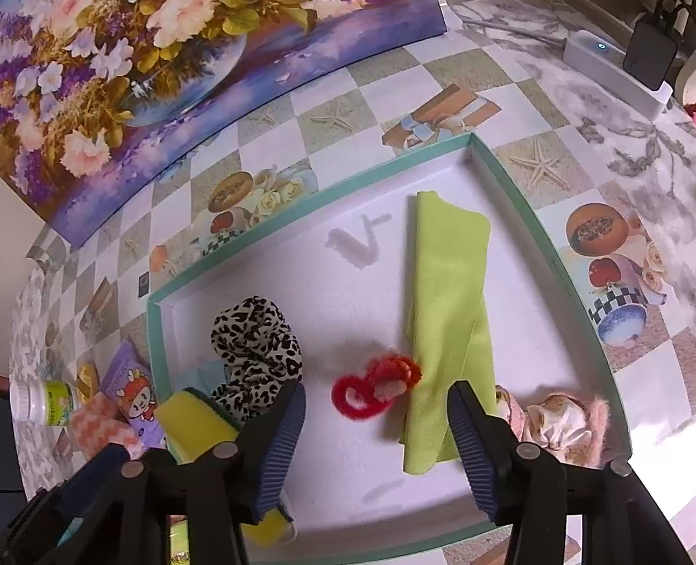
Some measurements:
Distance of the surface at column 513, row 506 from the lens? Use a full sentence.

The depth at the surface at column 513, row 506 is 5.6 cm.

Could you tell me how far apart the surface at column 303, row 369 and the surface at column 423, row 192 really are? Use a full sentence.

A string stretched from the surface at column 303, row 369 to the surface at column 423, row 192 would measure 14.3 cm.

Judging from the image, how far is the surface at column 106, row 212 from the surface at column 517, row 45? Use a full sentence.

In the real scene, the surface at column 106, row 212 and the surface at column 517, row 45 are separated by 54.5 cm, point to point.

